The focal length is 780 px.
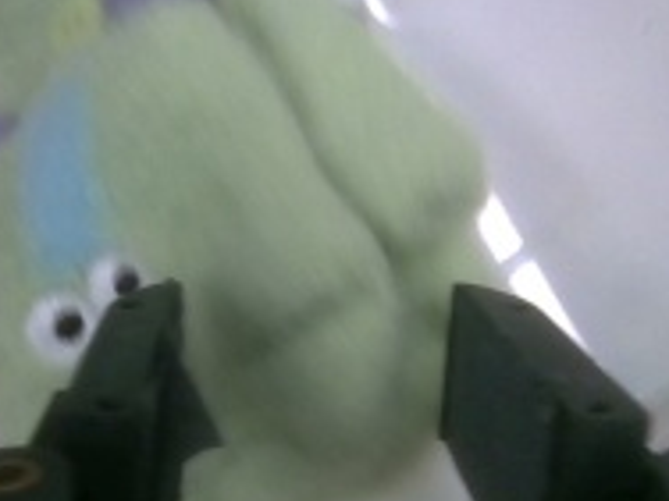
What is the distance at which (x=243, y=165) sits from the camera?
91 mm

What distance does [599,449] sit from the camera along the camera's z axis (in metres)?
0.070

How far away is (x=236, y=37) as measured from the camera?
95mm

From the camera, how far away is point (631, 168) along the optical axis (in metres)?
0.162

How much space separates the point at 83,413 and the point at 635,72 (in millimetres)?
137

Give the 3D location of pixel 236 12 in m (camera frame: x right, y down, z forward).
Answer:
(-0.012, -0.029, 0.096)

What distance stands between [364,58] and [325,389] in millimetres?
40

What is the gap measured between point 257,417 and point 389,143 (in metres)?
0.036

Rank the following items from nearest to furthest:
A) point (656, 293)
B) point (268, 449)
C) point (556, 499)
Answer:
1. point (556, 499)
2. point (268, 449)
3. point (656, 293)

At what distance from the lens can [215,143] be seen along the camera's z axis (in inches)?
3.61

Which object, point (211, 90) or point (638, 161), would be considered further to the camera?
point (638, 161)

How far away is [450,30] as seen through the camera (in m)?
0.166

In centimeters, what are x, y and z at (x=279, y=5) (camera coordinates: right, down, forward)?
(-0.7, -3.0, 9.5)

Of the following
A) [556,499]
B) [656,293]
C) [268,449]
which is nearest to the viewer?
[556,499]

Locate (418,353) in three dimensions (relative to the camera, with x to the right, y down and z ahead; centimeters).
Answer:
(1.0, 1.2, 9.4)

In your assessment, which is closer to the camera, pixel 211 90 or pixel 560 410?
pixel 560 410

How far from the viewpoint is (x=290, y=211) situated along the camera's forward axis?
0.089 m

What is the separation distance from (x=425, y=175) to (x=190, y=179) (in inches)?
1.10

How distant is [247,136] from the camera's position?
0.299ft

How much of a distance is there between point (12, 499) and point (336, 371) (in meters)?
0.039

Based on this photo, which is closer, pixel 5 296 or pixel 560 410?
pixel 560 410

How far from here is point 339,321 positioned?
0.088 m

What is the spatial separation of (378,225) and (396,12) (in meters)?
0.088
